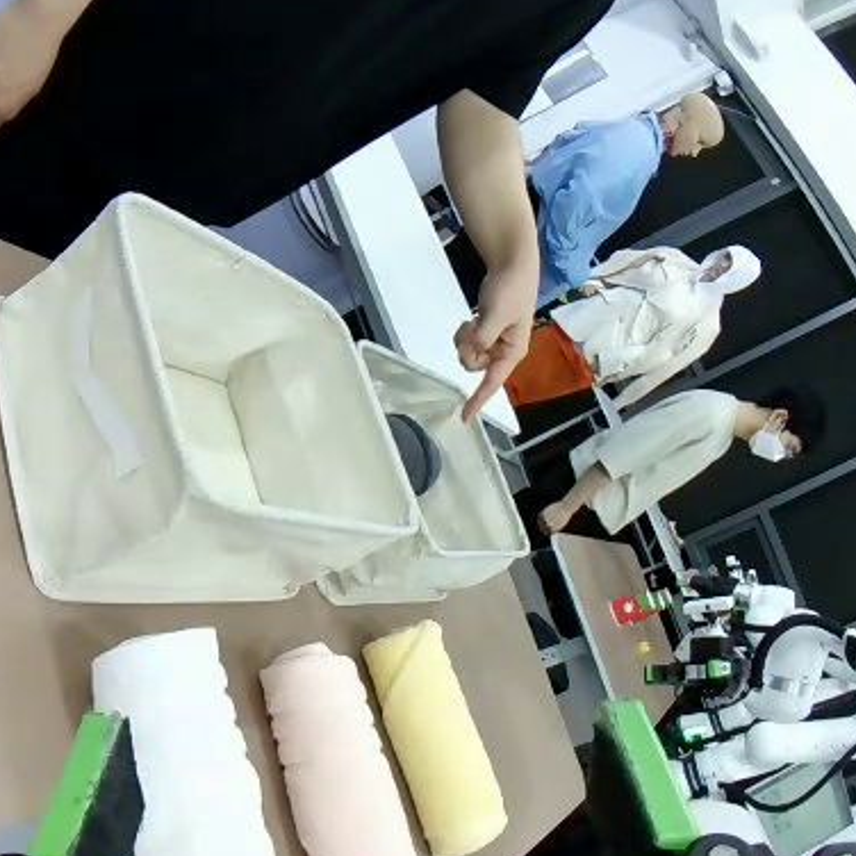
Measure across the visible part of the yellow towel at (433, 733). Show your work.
Real size: about 20.9 cm
Opposite edges: (396, 631), (476, 850)
Apparent size = sqrt((476 - 396)^2 + (850 - 631)^2) = 233 px
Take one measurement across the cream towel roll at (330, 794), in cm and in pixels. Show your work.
Real size: about 7.4 cm
Opposite edges: (292, 807), (391, 774)
Apparent size = sqrt((391 - 292)^2 + (807 - 774)^2) = 104 px
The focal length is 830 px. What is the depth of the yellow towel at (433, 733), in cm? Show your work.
Depth = focal length * real size / apparent size = 830 * 20.9 / 233 = 74.5 cm
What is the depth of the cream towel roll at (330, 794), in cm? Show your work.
Depth = focal length * real size / apparent size = 830 * 7.4 / 104 = 59.1 cm
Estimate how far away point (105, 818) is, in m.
0.117
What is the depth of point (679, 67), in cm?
326.5
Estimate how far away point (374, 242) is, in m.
1.414
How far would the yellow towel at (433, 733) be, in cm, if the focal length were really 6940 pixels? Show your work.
Depth = focal length * real size / apparent size = 6940 * 20.9 / 233 = 622.5 cm
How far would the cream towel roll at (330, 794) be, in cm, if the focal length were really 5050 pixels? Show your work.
Depth = focal length * real size / apparent size = 5050 * 7.4 / 104 = 359.3 cm
